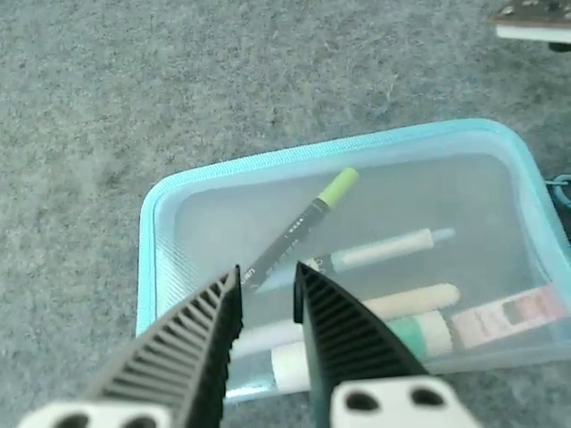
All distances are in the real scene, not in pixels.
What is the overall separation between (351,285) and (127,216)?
0.436 ft

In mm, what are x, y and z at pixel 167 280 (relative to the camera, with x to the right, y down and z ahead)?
(-51, 28, 175)

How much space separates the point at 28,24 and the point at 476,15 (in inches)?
11.39

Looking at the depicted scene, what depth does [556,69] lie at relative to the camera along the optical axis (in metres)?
0.210

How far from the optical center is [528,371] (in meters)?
0.174

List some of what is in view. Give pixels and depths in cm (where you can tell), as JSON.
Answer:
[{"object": "white pen", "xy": [384, 250], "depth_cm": 16.7}, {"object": "green-banded tube", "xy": [410, 335]}, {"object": "cream stick", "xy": [410, 299], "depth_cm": 15.9}, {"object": "green-capped pen", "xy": [304, 223], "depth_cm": 17.5}]

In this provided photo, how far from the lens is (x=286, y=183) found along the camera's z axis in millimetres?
180

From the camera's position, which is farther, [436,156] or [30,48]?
[30,48]

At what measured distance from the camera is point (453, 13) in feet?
0.743

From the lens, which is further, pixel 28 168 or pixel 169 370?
pixel 28 168

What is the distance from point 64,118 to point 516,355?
0.887ft

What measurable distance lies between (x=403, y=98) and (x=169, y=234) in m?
0.142

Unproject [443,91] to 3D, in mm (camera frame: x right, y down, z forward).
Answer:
(85, -67, 216)

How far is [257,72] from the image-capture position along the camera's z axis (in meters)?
0.237

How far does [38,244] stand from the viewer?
228 mm

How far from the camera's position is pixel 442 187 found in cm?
17.1

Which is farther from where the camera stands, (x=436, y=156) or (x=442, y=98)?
(x=442, y=98)

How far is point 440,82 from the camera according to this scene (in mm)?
217
